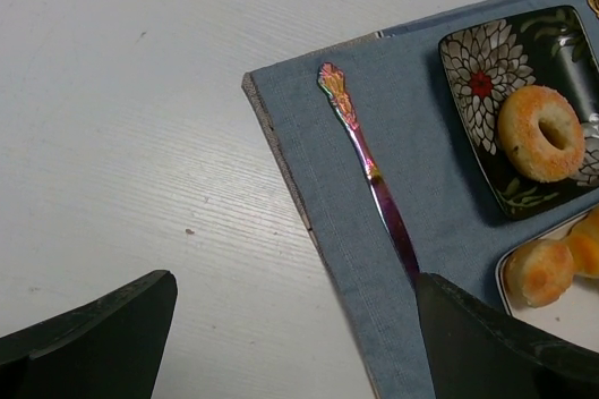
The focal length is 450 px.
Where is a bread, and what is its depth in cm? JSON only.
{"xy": [538, 273], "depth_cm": 38.3}
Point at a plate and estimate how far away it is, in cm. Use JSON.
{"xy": [493, 58], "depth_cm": 45.1}
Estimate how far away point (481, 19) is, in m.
0.46
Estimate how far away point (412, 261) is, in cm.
41.2
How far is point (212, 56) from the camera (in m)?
0.38
